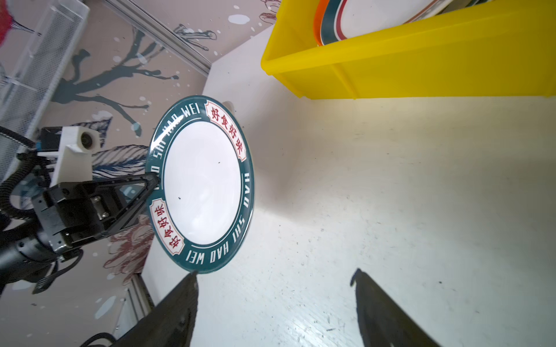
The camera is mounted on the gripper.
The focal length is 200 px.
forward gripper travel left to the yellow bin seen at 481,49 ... 0.09 meters
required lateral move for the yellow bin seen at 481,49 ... Right
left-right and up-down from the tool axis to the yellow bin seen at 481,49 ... Right by 0.14 meters, up by 0.10 meters
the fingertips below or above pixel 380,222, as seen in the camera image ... Below
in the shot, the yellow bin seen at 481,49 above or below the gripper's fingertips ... Above
